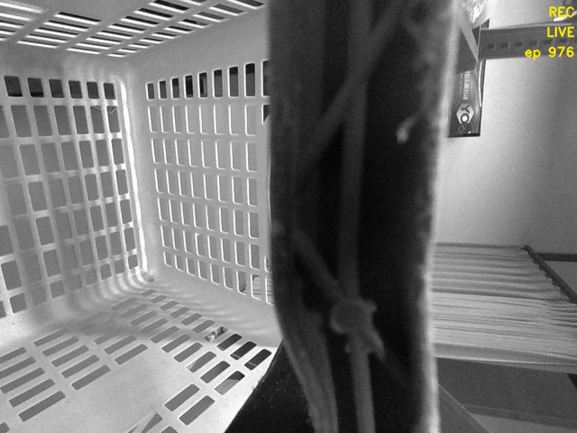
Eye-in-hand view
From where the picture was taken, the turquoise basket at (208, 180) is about thirty-two centimetres away.
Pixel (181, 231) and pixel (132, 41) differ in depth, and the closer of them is pixel (132, 41).
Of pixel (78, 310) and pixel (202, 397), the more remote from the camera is pixel (78, 310).
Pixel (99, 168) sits thirty-one centimetres from the camera.
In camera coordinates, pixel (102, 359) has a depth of twenty-five centimetres.
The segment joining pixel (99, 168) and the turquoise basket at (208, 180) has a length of nine centimetres.
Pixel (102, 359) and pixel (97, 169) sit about sixteen centimetres from each other.
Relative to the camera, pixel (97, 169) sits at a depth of thirty-one centimetres.
